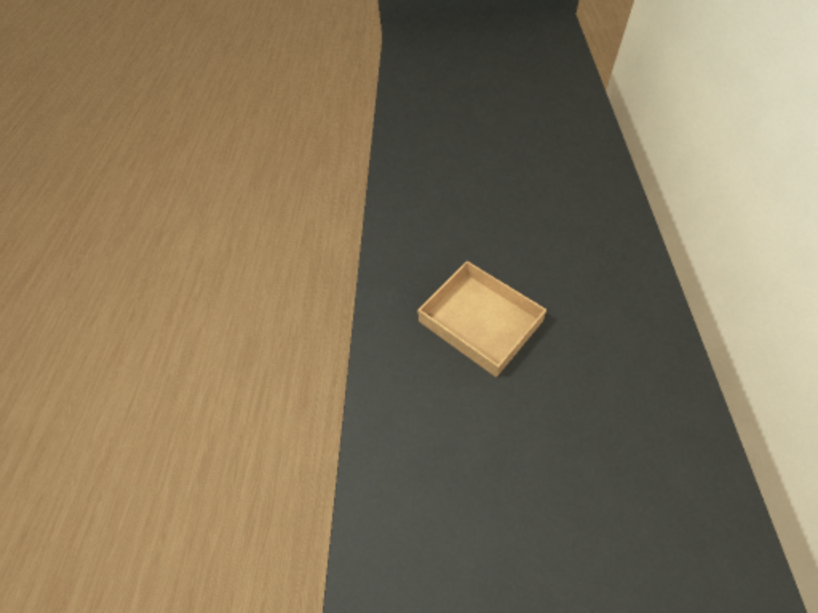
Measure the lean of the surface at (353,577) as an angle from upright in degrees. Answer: 90°.
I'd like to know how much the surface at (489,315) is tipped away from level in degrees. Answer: 0°.
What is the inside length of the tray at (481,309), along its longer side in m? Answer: 0.15 metres.
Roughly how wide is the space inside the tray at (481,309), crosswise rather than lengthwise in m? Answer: 0.12 metres.
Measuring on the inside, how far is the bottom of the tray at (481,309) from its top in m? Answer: 0.03 metres.
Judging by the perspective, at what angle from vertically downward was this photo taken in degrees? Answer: 33°.
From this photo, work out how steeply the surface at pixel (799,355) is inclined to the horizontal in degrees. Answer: 90°.
